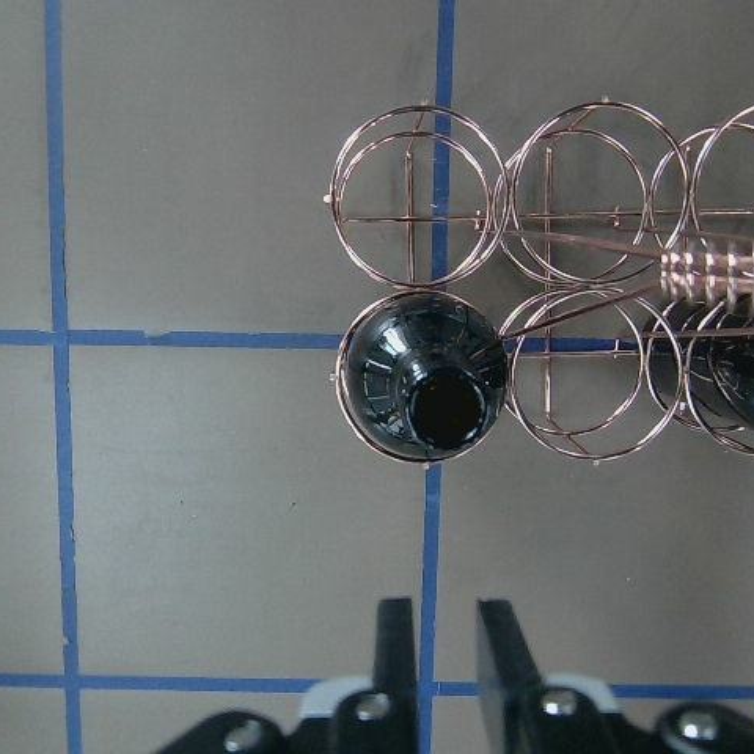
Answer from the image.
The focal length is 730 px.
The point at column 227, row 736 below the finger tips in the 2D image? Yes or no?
yes
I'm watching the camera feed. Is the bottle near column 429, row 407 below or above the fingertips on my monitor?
above
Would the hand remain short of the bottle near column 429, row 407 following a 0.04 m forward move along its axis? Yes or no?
yes
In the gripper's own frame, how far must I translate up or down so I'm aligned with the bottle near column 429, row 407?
0.044 m up
